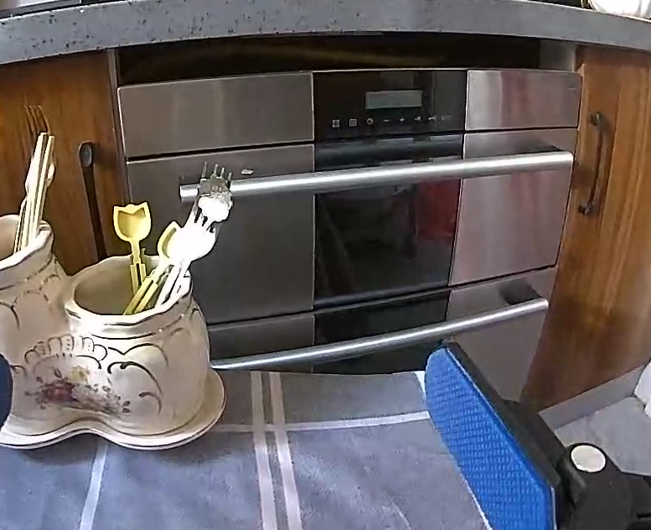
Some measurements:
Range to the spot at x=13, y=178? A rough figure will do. 45 centimeters
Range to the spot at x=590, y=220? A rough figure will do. 72 centimeters
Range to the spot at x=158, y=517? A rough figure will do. 28 centimeters
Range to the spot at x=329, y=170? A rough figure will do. 56 centimeters
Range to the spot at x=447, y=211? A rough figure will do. 63 centimeters
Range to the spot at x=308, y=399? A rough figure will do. 38 centimeters
